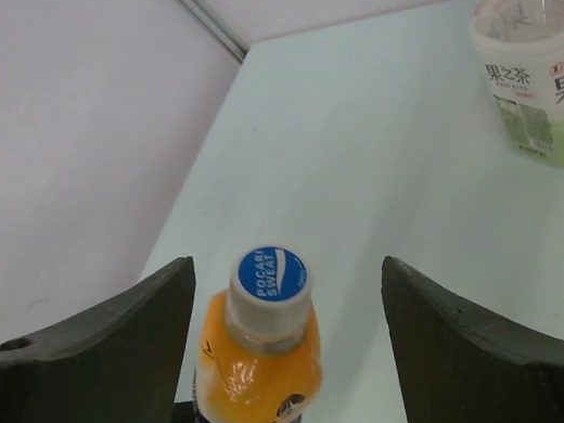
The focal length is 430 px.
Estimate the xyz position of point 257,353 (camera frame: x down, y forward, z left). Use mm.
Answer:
(54, 160, 9)

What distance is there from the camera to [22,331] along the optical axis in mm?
689

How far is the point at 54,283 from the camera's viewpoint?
0.715 metres

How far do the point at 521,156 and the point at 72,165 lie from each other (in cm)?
66.1

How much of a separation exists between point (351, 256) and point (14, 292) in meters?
0.543

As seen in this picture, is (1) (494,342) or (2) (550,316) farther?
(2) (550,316)

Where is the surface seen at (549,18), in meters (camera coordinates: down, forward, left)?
(-0.128, 0.279, -0.178)

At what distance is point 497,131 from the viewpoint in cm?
45.8

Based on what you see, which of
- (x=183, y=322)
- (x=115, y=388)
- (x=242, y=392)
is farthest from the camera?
(x=242, y=392)

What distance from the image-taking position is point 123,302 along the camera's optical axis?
4.08 inches

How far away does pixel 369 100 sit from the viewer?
0.599 meters

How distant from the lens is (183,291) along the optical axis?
0.136 metres

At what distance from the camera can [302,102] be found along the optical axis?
27.17 inches

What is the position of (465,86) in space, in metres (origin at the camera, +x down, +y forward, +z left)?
(-0.151, 0.509, -0.222)

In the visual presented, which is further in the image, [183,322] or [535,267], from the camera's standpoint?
[535,267]

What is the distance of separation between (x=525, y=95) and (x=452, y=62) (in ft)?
0.741

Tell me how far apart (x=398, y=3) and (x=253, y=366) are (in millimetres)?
630

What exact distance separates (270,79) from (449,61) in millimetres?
336

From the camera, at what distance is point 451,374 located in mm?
82

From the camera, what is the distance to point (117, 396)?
0.086m

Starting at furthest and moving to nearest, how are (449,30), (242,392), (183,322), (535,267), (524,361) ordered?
(449,30) > (535,267) > (242,392) > (183,322) > (524,361)

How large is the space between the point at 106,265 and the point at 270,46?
0.516 metres

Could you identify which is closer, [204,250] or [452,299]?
[452,299]
